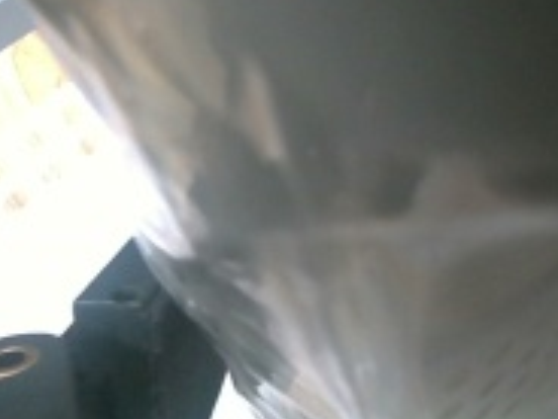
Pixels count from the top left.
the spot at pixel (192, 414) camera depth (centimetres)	8.6
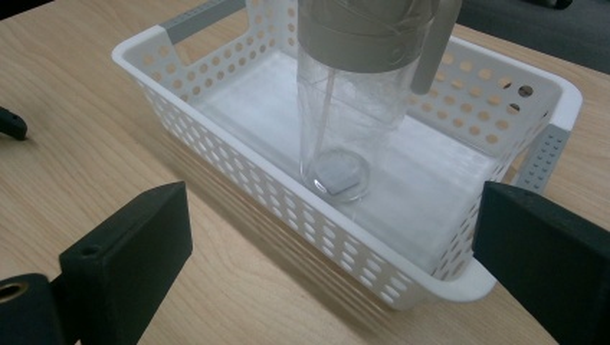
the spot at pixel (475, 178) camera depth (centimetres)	24.1
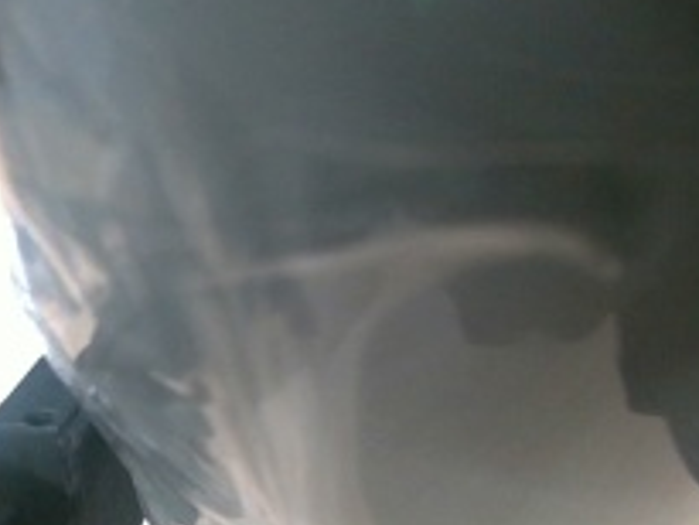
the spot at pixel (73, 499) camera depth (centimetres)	7.2
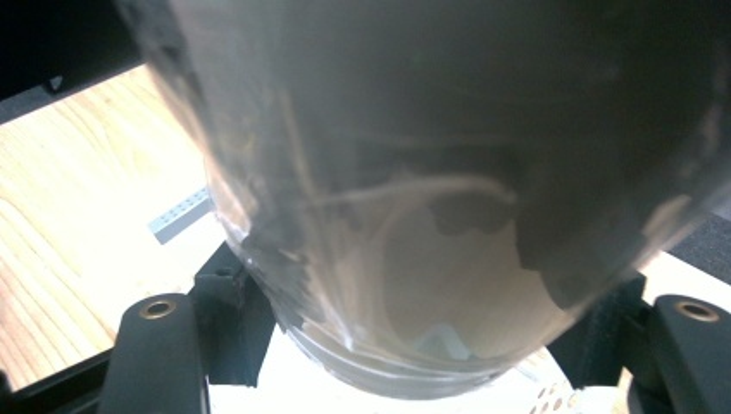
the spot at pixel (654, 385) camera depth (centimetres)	6.4
